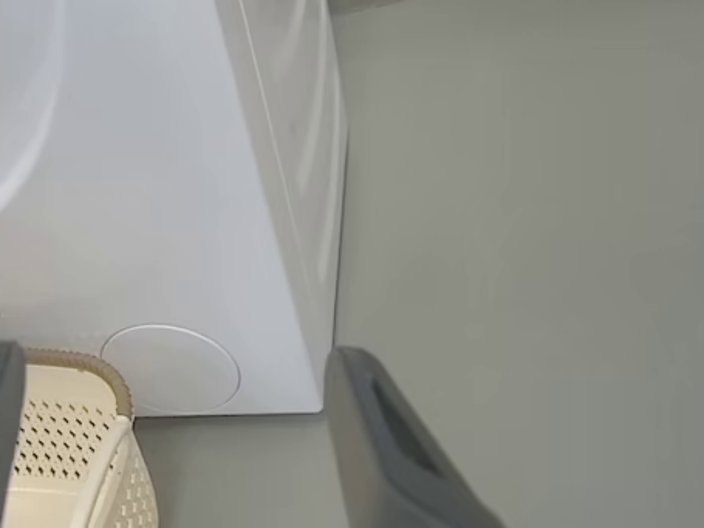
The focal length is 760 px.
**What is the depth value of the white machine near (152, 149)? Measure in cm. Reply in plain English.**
The z-distance from the camera to the white machine near (152, 149) is 42.0 centimeters.

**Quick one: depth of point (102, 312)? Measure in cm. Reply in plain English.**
The distance from the camera to point (102, 312) is 51.2 centimeters.

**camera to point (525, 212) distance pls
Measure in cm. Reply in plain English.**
Point (525, 212) has a depth from the camera of 74.0 centimeters.

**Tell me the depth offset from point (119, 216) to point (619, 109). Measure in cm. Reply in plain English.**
The camera's distance to point (619, 109) is greater than its distance to point (119, 216) by 38.0 centimeters.

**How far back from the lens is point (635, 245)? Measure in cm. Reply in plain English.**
From the look of it, point (635, 245) is 68.6 centimeters from the camera.

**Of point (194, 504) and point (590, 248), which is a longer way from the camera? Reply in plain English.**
Out of point (194, 504) and point (590, 248), the one further from the camera is point (590, 248).

